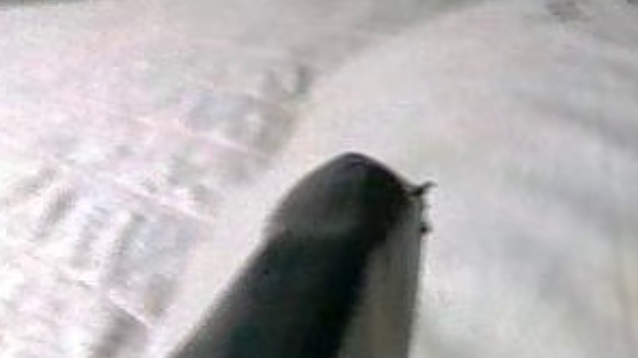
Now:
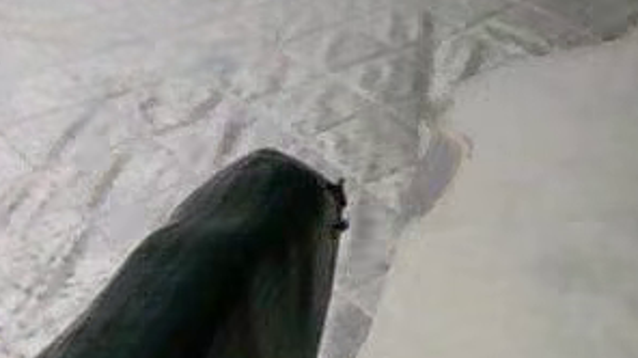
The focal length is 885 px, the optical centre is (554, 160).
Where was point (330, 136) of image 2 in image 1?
[186, 188]
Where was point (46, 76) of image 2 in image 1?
out of view
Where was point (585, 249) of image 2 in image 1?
[443, 134]
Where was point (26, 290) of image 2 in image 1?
out of view
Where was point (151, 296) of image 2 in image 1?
on the gripper
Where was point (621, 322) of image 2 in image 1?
[496, 194]
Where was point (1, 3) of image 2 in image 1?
out of view
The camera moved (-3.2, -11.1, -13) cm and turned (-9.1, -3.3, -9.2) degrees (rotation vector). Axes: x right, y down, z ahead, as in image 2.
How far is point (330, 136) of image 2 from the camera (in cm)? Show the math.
Match in image 1: (186, 188)
Lens distortion: small
Corrected for the turn = (186, 188) rotated by (9.1, 3.3, 9.2) degrees = (252, -7)
Disparity in y = -7 - 136 = -143 px
Pixels from centre = -7 - 160 = -167 px
Depth = (focal length × move down - pixels from centre × move ahead) / disparity = (885 × (-11.1) - (-167) × (-13)) / (-143) = (-9823.5 - 2171) / (-143) = -11994.5 / (-143) = 83.9 cm
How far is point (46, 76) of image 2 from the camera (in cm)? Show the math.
Match in image 1: out of view, so can't triangulate
Depth by eye ≈ 89.9 cm
